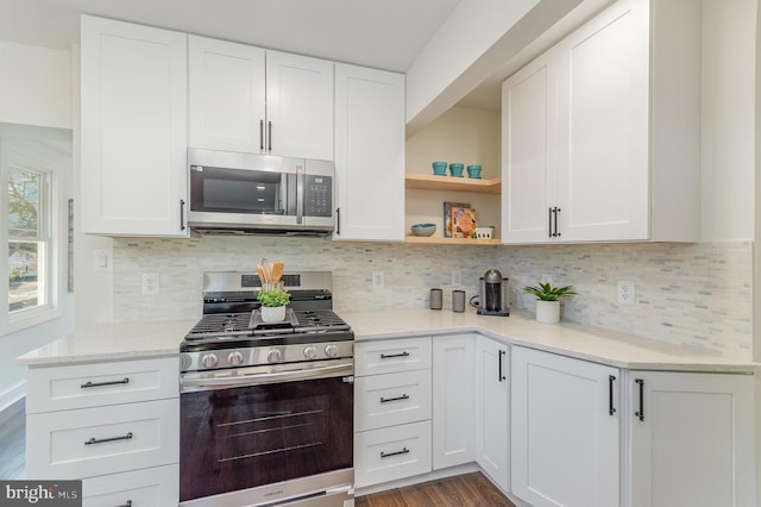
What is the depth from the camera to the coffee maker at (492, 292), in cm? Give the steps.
Opposite edges: (490, 268), (490, 315)
Actual size across the view: about 32.2 cm
Size in the image = 315 - 268 = 47 px
Focal length: about 330 px
Distance = focal length * actual size / size in the image = 330 * 32.2 / 47 = 226.1 cm
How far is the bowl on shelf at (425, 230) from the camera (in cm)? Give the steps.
Opposite edges: (410, 229), (436, 229)
Actual size across the view: about 18.1 cm
Size in the image = 436 - 410 = 26 px
Distance = focal length * actual size / size in the image = 330 * 18.1 / 26 = 229.7 cm
